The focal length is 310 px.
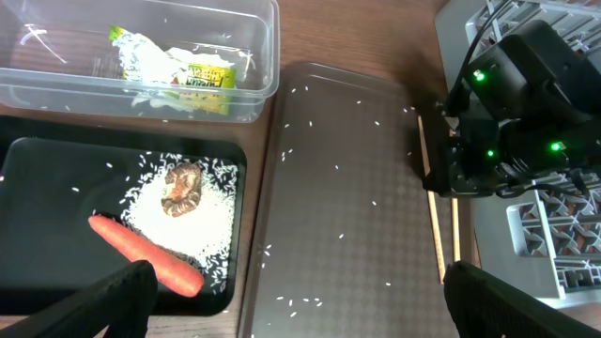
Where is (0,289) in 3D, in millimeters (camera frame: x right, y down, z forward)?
(-297, 118, 298)

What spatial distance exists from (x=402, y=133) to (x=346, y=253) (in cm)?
19.5

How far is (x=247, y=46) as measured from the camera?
0.422 m

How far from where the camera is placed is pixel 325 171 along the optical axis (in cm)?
40.8

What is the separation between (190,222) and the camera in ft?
1.153

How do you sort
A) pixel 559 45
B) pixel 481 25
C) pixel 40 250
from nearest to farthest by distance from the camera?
pixel 559 45 < pixel 40 250 < pixel 481 25

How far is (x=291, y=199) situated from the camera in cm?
38.8

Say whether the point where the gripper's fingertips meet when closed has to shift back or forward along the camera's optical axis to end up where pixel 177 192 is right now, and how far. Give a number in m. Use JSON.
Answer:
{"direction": "forward", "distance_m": 0.242}

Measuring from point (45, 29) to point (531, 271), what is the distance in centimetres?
65.9

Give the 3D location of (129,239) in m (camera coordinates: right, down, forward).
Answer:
(-0.183, 0.074, 0.318)

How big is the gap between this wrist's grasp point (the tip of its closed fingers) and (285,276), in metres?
0.284

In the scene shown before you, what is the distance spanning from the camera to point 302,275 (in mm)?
368

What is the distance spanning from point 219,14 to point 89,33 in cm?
17.1

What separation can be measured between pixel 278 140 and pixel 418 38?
309mm

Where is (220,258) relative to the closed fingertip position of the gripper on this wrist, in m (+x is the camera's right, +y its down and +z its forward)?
(-0.094, 0.069, 0.256)

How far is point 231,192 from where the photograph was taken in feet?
1.223

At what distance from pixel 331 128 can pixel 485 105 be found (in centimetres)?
19.4

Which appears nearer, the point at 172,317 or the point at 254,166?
the point at 172,317

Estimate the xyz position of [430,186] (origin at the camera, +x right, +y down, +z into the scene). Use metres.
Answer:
(0.171, 0.022, 0.407)

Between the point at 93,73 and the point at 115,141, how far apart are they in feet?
0.315

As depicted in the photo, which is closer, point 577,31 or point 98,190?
point 98,190

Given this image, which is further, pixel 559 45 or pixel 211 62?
pixel 211 62

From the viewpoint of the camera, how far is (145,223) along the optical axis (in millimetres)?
340

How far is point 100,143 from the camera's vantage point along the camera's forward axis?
1.154ft

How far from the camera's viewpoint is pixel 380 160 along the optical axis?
43.1cm

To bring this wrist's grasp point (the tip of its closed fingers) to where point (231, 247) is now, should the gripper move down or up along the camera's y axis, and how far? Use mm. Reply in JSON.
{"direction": "down", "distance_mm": 57}

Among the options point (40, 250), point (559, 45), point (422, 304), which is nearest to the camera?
point (559, 45)
